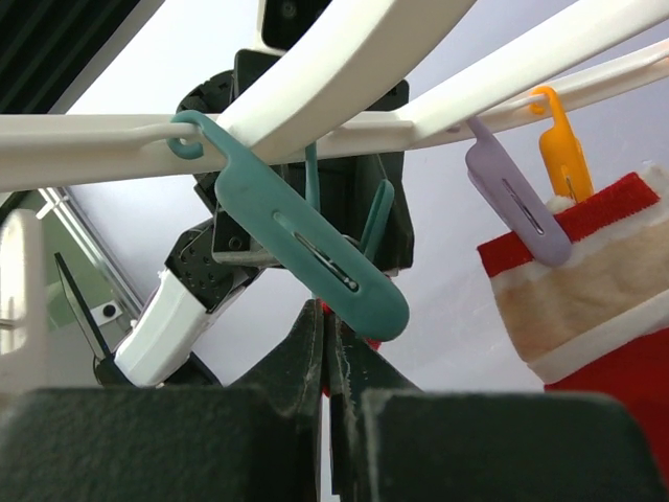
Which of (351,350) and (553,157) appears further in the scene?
(553,157)

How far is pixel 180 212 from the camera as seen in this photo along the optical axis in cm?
81.0

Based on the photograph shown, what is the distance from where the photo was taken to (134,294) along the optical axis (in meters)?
0.87

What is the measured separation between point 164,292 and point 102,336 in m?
0.50

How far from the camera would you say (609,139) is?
0.60m

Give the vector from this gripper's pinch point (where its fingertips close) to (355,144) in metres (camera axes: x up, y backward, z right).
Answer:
(0.064, -0.039, 0.011)

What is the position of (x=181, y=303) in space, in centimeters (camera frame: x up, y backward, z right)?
(-4.6, -39.0, -13.3)

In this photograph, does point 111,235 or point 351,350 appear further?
point 111,235

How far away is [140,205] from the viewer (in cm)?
83.2

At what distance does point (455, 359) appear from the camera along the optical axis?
28.67 inches

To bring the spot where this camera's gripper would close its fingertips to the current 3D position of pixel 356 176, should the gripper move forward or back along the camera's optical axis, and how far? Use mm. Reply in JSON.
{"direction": "forward", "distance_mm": 77}

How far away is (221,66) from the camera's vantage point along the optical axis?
0.74 metres

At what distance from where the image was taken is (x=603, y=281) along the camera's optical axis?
198mm

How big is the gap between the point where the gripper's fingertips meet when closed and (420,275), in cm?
58.3

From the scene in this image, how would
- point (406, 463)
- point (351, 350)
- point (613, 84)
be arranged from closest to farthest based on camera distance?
1. point (406, 463)
2. point (351, 350)
3. point (613, 84)

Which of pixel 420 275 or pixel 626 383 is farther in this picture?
pixel 420 275

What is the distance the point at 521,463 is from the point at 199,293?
0.36m

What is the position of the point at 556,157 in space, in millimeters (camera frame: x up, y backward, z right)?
(44, -211, 103)

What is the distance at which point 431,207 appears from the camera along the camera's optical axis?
68.7 cm

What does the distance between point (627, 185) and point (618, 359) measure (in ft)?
0.25

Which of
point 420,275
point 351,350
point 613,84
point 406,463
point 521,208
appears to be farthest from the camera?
point 420,275

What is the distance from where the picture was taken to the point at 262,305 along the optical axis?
0.81 meters

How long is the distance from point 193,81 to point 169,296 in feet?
1.64

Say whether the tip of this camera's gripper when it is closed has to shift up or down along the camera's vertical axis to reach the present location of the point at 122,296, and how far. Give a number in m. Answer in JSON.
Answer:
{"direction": "down", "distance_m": 0.068}

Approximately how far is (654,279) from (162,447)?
0.737ft

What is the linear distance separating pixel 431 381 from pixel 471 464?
761 millimetres

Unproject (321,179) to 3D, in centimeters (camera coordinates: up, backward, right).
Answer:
(3.6, -22.6, -0.7)
